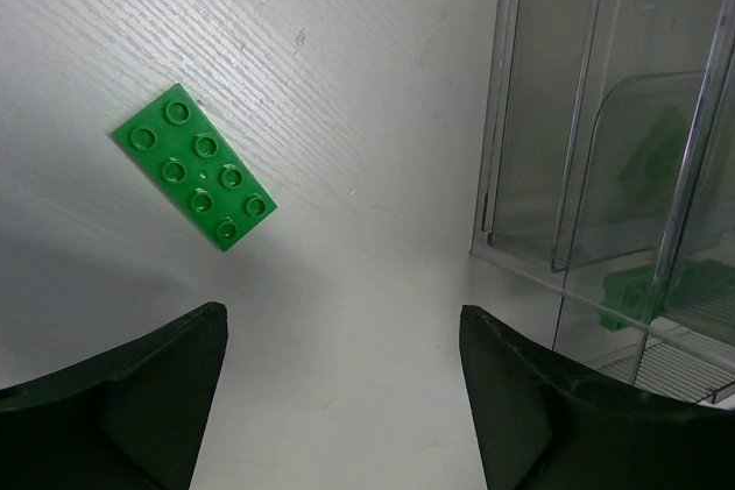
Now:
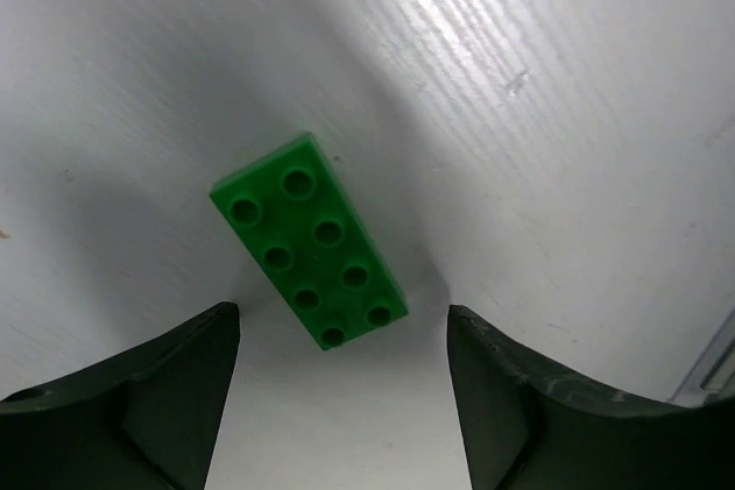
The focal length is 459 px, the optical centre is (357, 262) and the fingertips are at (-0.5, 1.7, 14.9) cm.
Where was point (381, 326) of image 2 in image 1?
[261, 215]
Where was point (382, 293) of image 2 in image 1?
[255, 190]
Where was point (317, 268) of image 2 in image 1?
[203, 177]
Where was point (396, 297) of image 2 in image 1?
[265, 192]
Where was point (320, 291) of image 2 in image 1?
[210, 195]
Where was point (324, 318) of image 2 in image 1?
[217, 219]
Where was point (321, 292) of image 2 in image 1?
[210, 195]
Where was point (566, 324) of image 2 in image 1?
[386, 203]
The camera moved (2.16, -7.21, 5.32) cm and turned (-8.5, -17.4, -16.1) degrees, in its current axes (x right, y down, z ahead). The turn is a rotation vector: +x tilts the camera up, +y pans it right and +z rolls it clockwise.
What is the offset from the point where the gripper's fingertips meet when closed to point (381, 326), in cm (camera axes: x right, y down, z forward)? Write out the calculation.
Same point in image 1: (261, 215)
Lens distortion: small
Without the rotation = (261, 215) rotated by (8.5, 17.4, 16.1) degrees = (426, 140)
Shift in y = 140 - 326 = -186 px
Pixels from centre = 140 - 262 = -122 px
Depth = (focal length * move down - pixels from centre * move ahead) / shift = (459 * (-7.21) - (-122) * 5.32) / (-186) = (-3309.39 - (-649.04)) / (-186) = -2660.35 / (-186) = 14.3 cm
Right of the camera = (x - centre x) * depth / focal length = (381 - 357) * 14.3 / 459 = 0.7 cm
Down from the camera = (y - centre y) * depth / focal length = (326 - 262) * 14.3 / 459 = 2.0 cm
Offset = (right, down, depth) - fingertips = (0.7, 2.0, 14.3) - (-0.5, 1.7, 14.9) = (1.2, 0.3, -0.6) cm
Would the fingertips close on that exact spot? yes
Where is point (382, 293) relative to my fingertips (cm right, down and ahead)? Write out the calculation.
Same point in image 1: (255, 190)
Lens distortion: small
Without the rotation = (255, 190) rotated by (8.5, 17.4, 16.1) degrees = (428, 113)
Shift in y = 113 - 293 = -180 px
Pixels from centre = 113 - 262 = -149 px
Depth = (focal length * move down - pixels from centre * move ahead) / shift = (459 * (-7.21) - (-149) * 5.32) / (-180) = (-3309.39 - (-792.68)) / (-180) = -2516.71 / (-180) = 14.0 cm
Right of the camera = (x - centre x) * depth / focal length = (382 - 357) * 14.0 / 459 = 0.8 cm
Down from the camera = (y - centre y) * depth / focal length = (293 - 262) * 14.0 / 459 = 0.9 cm
Offset = (right, down, depth) - fingertips = (0.8, 0.9, 14.0) - (-0.5, 1.7, 14.9) = (1.3, -0.8, -0.9) cm
Would the fingertips close on that exact spot? maybe
